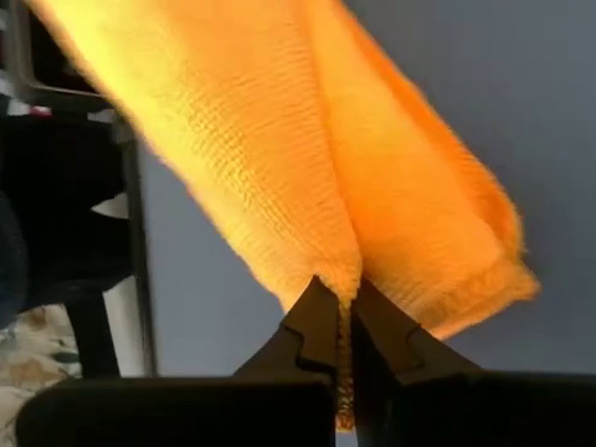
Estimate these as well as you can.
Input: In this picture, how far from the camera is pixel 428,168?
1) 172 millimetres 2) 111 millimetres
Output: 2) 111 millimetres
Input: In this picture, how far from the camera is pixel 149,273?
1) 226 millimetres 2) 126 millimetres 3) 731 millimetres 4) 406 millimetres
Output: 1) 226 millimetres
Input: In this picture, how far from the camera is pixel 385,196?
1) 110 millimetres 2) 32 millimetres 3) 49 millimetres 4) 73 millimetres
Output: 1) 110 millimetres
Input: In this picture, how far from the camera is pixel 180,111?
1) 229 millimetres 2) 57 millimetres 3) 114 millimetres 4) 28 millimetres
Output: 3) 114 millimetres
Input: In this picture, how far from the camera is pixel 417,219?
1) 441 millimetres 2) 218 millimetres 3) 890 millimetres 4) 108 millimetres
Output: 4) 108 millimetres
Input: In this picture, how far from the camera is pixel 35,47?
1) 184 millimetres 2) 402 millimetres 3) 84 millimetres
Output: 1) 184 millimetres
